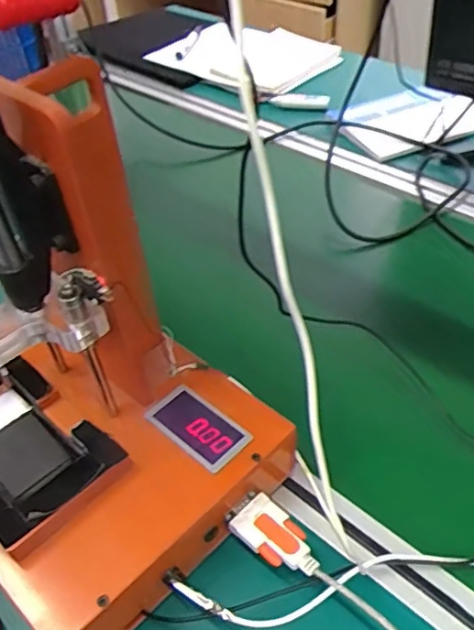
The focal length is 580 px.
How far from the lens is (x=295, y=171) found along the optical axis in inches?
31.55

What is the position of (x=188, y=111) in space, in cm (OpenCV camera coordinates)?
(-10.1, -41.7, 123.6)

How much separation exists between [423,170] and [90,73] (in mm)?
604

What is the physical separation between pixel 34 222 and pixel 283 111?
76.3 centimetres

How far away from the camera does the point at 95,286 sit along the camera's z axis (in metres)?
0.36

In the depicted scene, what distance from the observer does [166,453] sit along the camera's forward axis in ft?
1.41

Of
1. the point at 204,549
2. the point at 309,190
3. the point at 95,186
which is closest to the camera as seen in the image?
the point at 95,186

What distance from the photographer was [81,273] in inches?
14.40

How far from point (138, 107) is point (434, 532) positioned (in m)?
1.03

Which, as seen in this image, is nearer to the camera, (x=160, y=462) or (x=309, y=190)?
(x=160, y=462)

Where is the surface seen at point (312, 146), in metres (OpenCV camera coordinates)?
(0.116, -0.259, 0.933)

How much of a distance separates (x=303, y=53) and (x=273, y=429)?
96.0 cm

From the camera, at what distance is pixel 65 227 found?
13.82 inches

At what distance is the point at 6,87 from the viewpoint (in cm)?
33.1

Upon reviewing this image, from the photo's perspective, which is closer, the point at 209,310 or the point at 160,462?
the point at 160,462

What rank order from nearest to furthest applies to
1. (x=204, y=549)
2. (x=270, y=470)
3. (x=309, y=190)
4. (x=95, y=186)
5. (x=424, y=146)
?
(x=95, y=186) → (x=204, y=549) → (x=270, y=470) → (x=309, y=190) → (x=424, y=146)

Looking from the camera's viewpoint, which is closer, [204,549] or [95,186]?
[95,186]

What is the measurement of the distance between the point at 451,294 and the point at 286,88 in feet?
1.95

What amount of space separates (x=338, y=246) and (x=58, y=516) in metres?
0.48

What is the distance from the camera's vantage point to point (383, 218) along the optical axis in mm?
937

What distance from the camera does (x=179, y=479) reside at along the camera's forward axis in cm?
40.9

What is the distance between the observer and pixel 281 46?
1.20 meters

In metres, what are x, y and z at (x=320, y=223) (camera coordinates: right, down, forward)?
(0.103, -0.111, 0.734)
